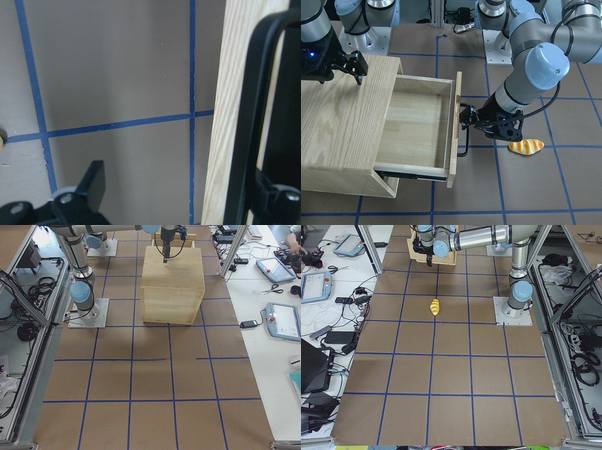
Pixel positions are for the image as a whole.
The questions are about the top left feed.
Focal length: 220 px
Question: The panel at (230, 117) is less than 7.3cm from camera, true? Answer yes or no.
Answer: no

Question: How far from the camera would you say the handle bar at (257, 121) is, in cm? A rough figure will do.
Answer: 11cm

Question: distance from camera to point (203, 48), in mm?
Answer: 354mm

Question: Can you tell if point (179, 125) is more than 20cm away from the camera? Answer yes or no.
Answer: yes

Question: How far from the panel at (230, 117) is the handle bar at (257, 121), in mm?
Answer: 64mm

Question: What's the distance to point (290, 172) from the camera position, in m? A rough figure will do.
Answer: 0.15m

